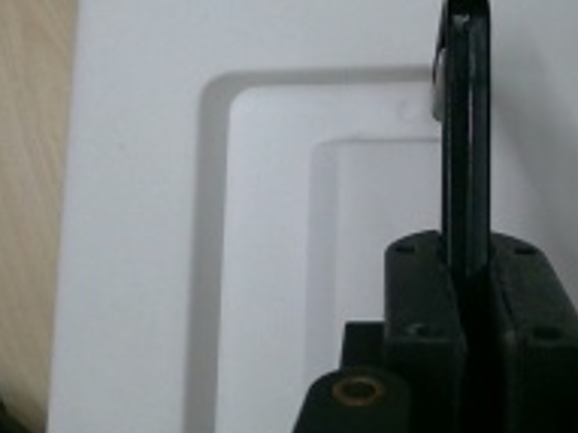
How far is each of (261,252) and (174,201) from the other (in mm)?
21

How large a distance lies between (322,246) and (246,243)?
0.017m

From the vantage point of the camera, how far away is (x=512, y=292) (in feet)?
0.263

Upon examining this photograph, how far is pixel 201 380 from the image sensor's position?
0.137 meters

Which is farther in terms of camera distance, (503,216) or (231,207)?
(231,207)

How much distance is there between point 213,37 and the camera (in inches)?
5.66

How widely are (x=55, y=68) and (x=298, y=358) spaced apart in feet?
0.768

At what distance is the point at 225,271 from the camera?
14.3cm

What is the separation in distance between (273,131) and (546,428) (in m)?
0.091

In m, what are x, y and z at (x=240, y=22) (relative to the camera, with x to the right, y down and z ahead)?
(-0.010, -0.041, 0.142)

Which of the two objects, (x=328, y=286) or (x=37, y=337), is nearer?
(x=328, y=286)

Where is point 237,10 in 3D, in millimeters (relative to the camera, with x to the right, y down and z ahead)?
(-10, -43, 143)

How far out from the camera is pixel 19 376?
0.967 feet

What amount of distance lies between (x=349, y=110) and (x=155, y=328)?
60 mm

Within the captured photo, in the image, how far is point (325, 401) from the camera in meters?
0.069

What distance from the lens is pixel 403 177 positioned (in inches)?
5.13

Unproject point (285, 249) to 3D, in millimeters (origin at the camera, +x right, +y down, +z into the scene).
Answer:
(0, 7, 138)

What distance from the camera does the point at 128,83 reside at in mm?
149

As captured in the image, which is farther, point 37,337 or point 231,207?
point 37,337

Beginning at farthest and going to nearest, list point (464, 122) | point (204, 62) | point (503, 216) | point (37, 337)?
point (37, 337)
point (204, 62)
point (503, 216)
point (464, 122)

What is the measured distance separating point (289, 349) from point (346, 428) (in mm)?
70

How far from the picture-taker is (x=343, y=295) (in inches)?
5.15

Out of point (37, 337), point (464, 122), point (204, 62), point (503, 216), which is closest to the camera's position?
point (464, 122)
